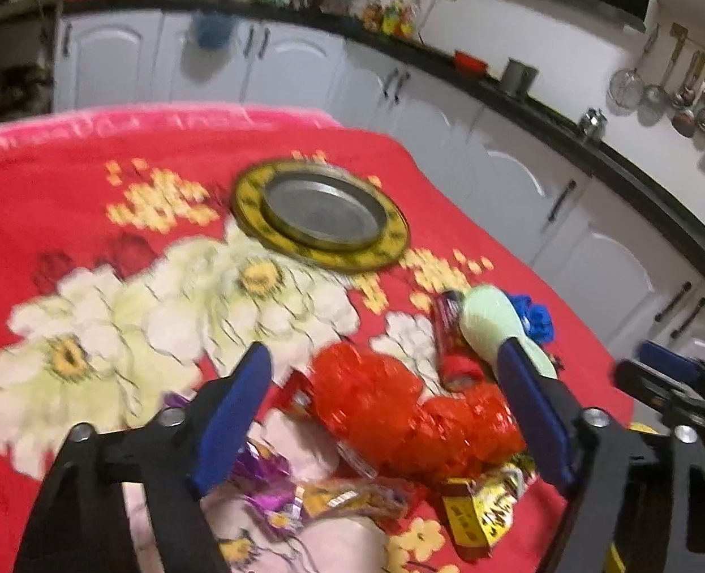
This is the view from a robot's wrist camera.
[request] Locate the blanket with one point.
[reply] (115, 128)
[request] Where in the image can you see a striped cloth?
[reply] No striped cloth in this image
